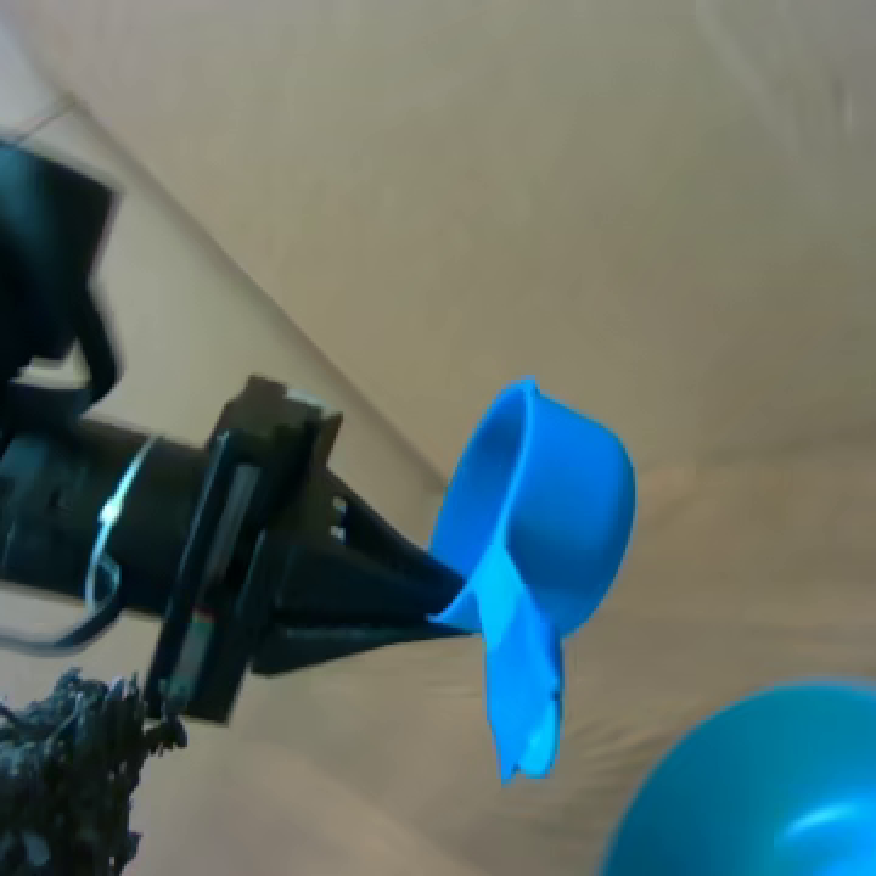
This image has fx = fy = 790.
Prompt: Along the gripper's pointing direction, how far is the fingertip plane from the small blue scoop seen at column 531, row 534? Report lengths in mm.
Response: 129 millimeters

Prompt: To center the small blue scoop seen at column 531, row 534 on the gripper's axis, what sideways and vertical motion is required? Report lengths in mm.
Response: 1 millimeter to the left, 53 millimeters down

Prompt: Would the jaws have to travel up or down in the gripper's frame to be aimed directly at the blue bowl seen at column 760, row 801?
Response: down

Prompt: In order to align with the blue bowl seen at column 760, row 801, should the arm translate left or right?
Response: right

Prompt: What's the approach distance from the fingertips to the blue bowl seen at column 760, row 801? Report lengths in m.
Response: 0.176 meters

